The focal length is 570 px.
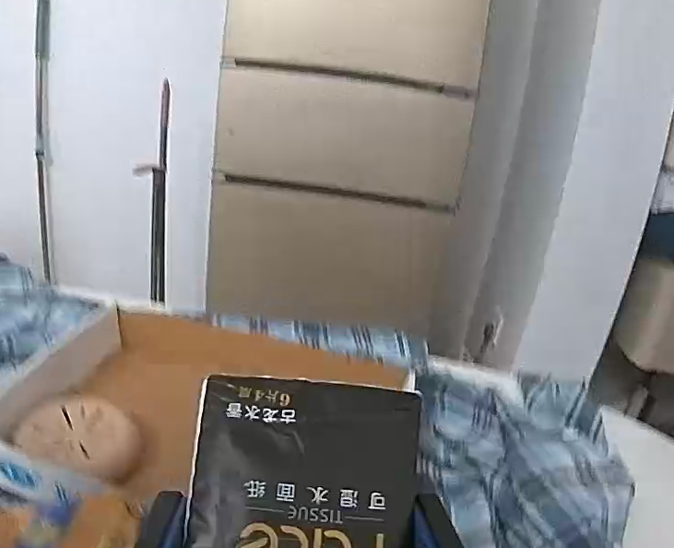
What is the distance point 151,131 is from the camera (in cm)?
164.1

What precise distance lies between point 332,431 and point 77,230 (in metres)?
1.867

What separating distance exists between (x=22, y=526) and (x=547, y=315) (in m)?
1.320

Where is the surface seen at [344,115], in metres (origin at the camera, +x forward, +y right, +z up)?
(1.131, 0.018, 0.325)

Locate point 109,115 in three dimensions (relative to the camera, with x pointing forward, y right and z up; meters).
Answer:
(1.623, -0.692, 0.513)

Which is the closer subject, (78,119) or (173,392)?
(173,392)

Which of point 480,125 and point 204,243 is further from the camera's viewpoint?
point 204,243

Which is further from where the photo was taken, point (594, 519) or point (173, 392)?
point (173, 392)

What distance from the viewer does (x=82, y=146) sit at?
1.656 metres

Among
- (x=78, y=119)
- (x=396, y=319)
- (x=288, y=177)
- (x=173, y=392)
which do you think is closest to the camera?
(x=173, y=392)

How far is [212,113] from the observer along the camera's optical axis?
1.621 meters

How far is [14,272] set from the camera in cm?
51.0

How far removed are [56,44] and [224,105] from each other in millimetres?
853

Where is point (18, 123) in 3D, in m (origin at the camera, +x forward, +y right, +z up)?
(1.626, -1.030, 0.538)

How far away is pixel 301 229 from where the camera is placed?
1.211 metres

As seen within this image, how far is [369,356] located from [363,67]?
77.1 centimetres

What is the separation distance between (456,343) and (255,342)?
1.547m

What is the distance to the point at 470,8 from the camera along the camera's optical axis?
104.0 centimetres

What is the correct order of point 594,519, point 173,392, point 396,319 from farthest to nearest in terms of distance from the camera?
point 396,319
point 173,392
point 594,519

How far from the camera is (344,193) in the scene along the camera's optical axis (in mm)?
1189

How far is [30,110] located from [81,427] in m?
1.668

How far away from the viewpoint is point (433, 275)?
1237mm

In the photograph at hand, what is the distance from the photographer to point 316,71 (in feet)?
3.616
